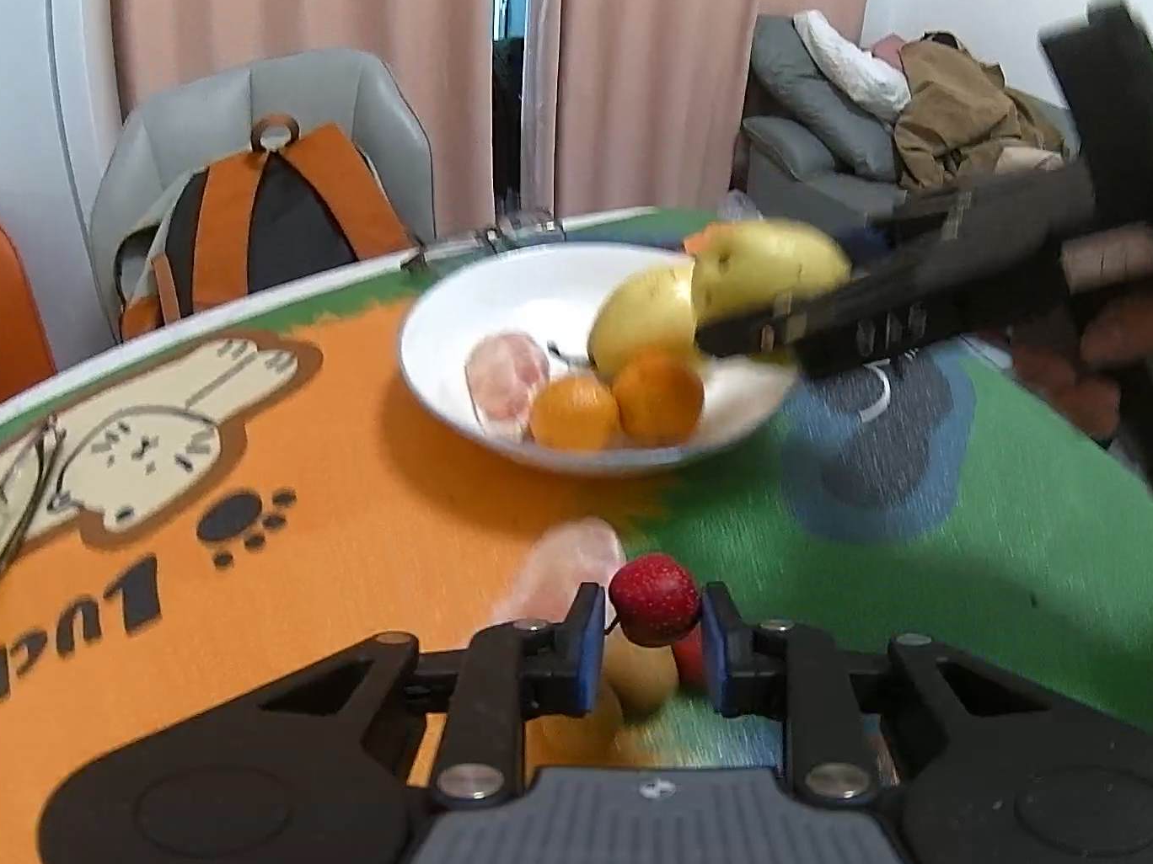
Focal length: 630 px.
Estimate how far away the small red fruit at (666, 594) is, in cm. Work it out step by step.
Physical size ≈ 2.0 cm
Opposite edges: (618, 618), (693, 581)
Size in the image = √((693 − 618)² + (618 − 581)²) = 84 px
Depth = focal length × physical size / size in the image = 630 × 2.0 / 84 = 15.0 cm
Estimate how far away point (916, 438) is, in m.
0.32
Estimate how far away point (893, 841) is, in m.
0.04
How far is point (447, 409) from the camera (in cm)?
26.3
